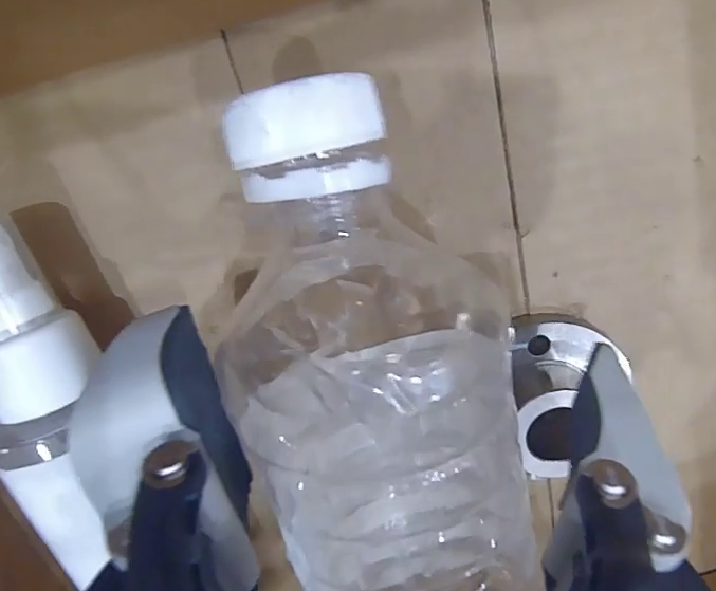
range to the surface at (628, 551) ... 7 centimeters.
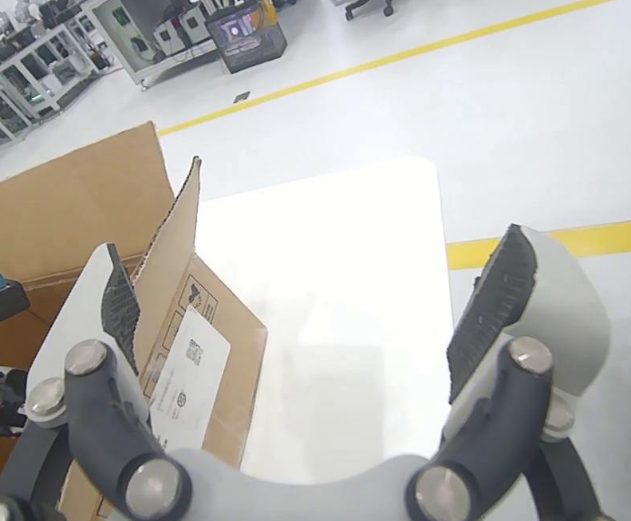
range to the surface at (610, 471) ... 77 centimeters.
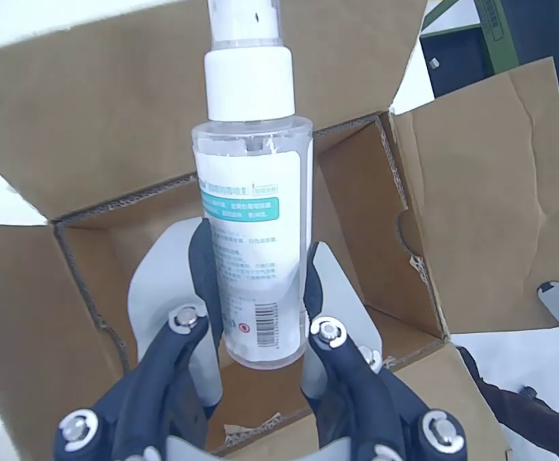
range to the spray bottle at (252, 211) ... 10 centimeters.
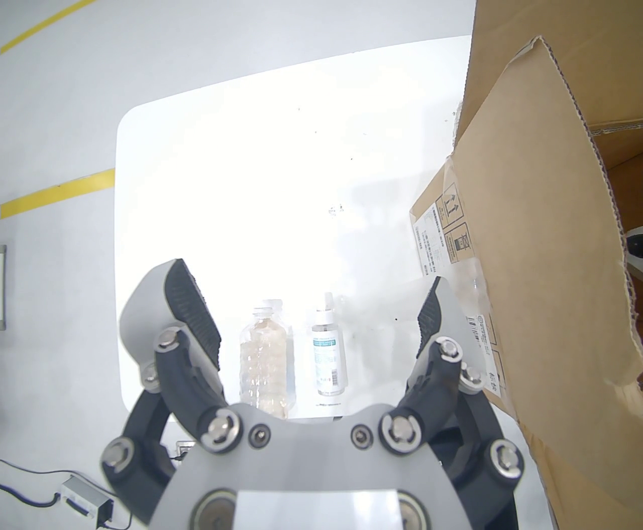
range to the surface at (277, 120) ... 41 centimeters.
